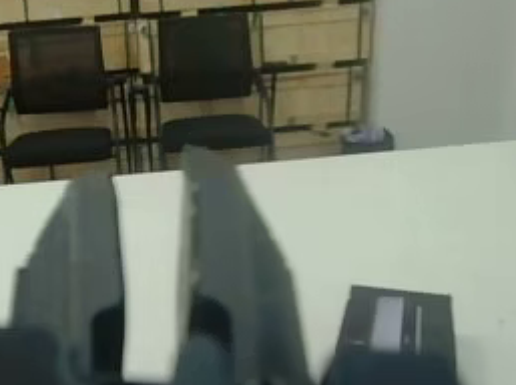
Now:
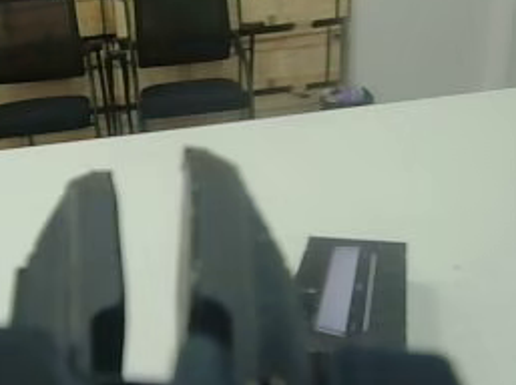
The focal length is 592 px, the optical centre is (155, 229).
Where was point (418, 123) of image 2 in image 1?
[449, 169]
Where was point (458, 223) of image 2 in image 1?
[497, 273]
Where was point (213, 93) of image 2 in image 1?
[234, 128]
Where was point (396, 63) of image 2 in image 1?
[417, 105]
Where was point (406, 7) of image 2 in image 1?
[428, 51]
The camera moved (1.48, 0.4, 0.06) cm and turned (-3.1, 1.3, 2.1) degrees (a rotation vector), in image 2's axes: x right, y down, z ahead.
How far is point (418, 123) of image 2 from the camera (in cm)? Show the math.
Same point in image 1: (449, 169)
Lens distortion: small
Without the rotation = (449, 169) rotated by (3.1, -1.3, -2.1) degrees = (432, 127)
Parallax in x = 432 - 418 = 14 px
Pixels from centre = 432 - 155 = 277 px
Depth = (focal length * move right - pixels from centre * move ahead) / parallax = (592 * 1.48 - 277 * 0.06) / 14 = (876.16 - 16.62) / 14 = 859.54 / 14 = 61.4 cm
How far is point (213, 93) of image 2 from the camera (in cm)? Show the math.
Same point in image 1: (234, 128)
Lens distortion: small
Without the rotation = (234, 128) rotated by (3.1, -1.3, -2.1) degrees = (217, 92)
Parallax in x = 217 - 213 = 4 px, too small to triangulate
Depth ≈ 228.8 cm
